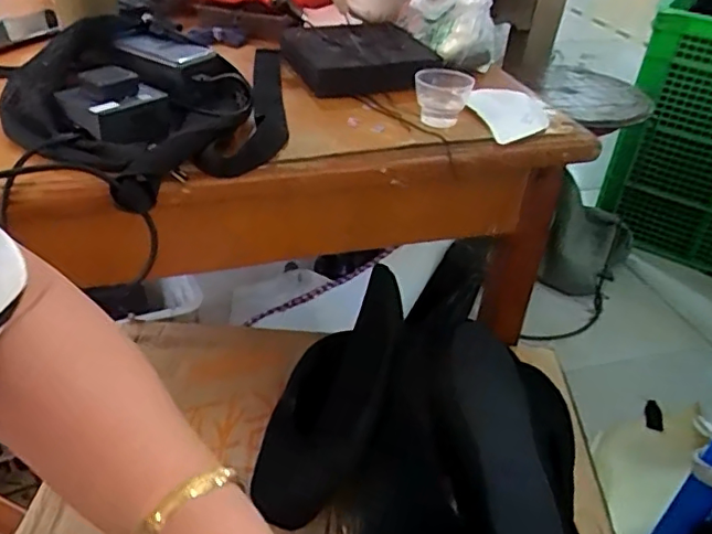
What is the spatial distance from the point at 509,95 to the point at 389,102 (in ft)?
0.434

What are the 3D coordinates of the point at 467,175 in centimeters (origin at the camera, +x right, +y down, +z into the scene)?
(10.5, -8.6, 59.7)

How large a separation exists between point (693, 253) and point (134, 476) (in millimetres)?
1473

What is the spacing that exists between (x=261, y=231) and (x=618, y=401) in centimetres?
84.8

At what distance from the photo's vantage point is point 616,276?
1.379m

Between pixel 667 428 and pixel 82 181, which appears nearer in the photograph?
pixel 82 181

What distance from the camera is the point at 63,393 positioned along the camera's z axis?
0.932ft

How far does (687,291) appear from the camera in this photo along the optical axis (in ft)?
4.557

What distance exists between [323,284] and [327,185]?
1.935 feet

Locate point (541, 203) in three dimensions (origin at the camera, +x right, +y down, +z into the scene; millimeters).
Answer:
(195, -67, 667)

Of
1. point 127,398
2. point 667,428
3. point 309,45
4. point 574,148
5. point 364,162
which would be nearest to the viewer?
point 127,398

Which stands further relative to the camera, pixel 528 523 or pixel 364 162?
pixel 364 162

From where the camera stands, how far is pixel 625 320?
4.205 ft

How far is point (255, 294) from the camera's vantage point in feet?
3.955

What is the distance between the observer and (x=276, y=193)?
549mm

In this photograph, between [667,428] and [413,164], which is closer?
[413,164]

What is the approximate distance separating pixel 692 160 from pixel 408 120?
0.977 metres

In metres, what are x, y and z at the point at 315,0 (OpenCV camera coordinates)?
(-0.053, -0.345, 0.807)

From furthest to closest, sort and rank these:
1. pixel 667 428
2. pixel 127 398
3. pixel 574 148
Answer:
pixel 667 428
pixel 574 148
pixel 127 398

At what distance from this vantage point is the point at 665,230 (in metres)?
1.442

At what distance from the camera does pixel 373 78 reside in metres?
0.652

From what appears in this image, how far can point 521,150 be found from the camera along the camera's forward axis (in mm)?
603

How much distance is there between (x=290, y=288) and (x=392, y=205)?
61.3 centimetres
